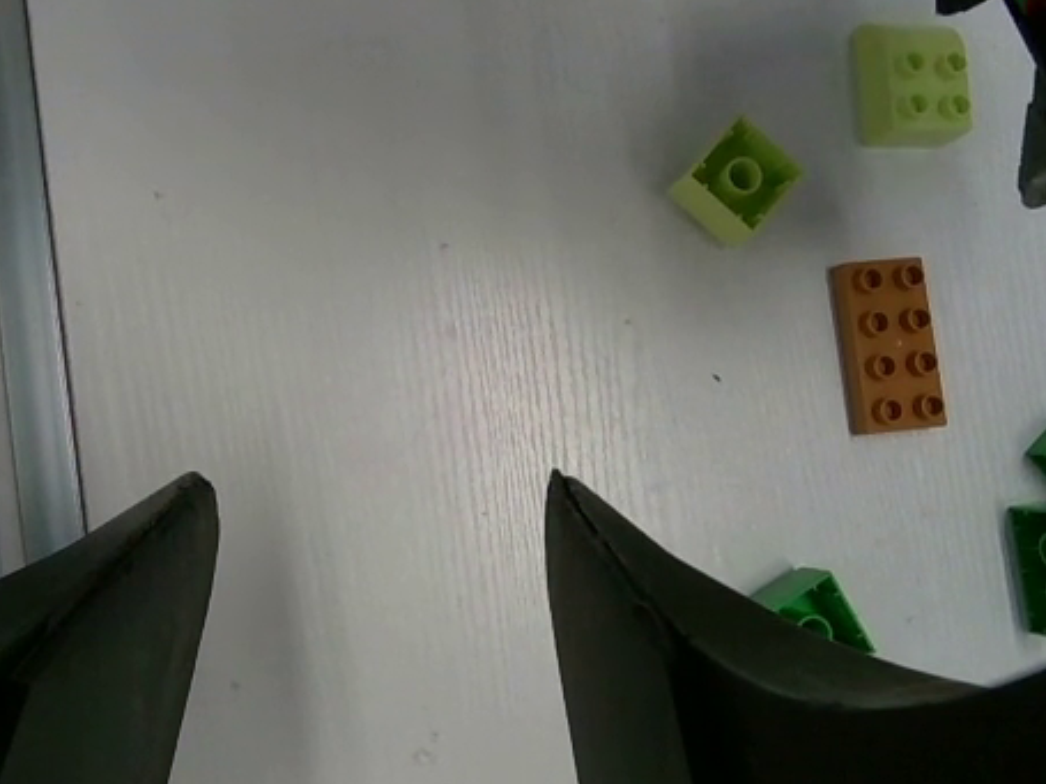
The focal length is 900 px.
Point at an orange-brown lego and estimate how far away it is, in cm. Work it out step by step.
Pixel: (883, 313)
Opposite edges: (875, 263), (900, 429)
Apparent size = √((900 - 875)² + (429 - 263)²) = 168 px
Real size ≈ 6.1 cm
Distance = focal length · real size / apparent size = 900 · 6.1 / 168 = 32.7 cm
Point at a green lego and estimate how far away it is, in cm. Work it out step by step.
Pixel: (913, 95)
Opposite edges: (911, 28), (911, 145)
Apparent size = 145 - 28 = 117 px
Real size ≈ 4.3 cm
Distance = focal length · real size / apparent size = 900 · 4.3 / 117 = 33.1 cm
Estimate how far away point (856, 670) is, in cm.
7.3
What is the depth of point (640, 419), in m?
0.324
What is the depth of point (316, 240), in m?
0.319
